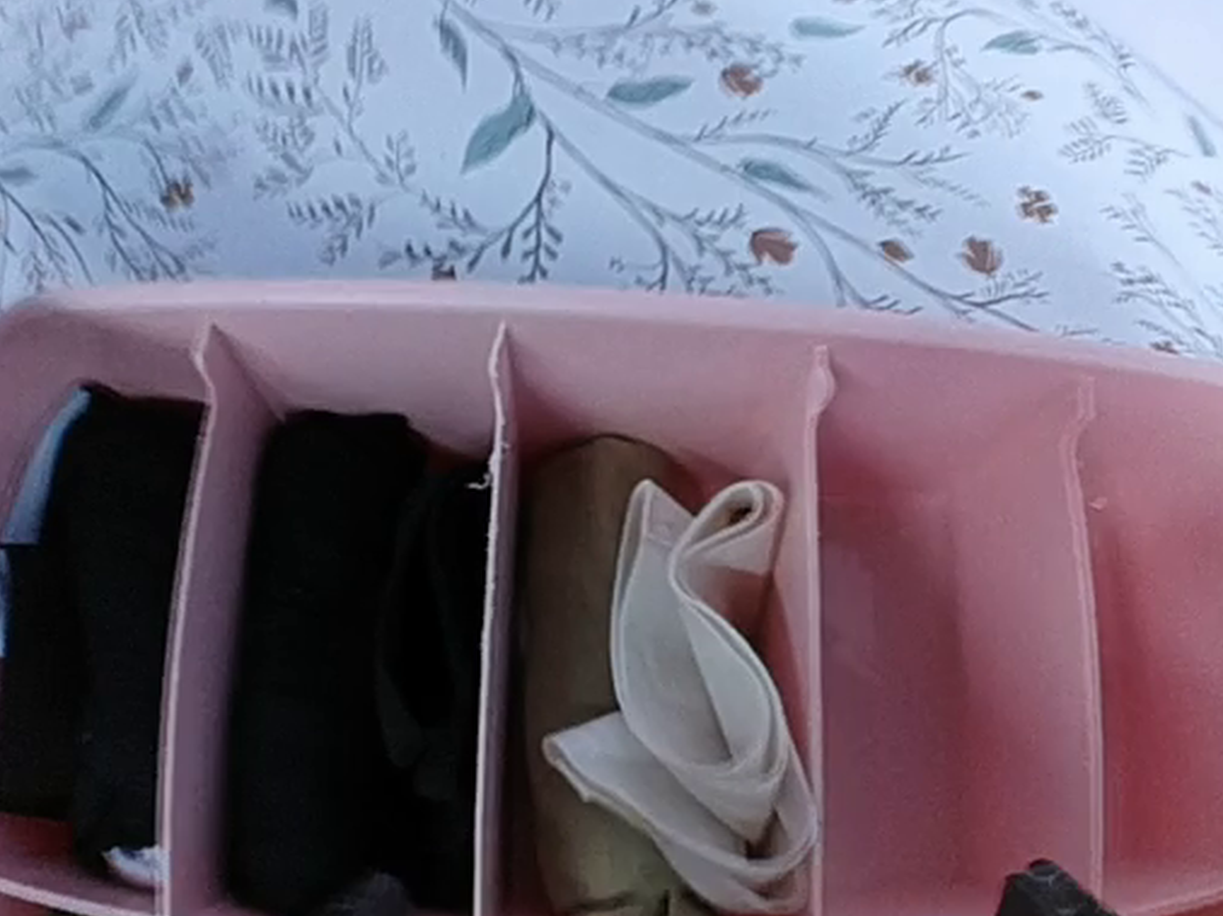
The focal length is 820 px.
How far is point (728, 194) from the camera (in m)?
0.254
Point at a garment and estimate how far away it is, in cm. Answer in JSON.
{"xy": [694, 762], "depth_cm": 14.8}
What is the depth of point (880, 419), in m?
0.176
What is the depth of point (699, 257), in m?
0.246
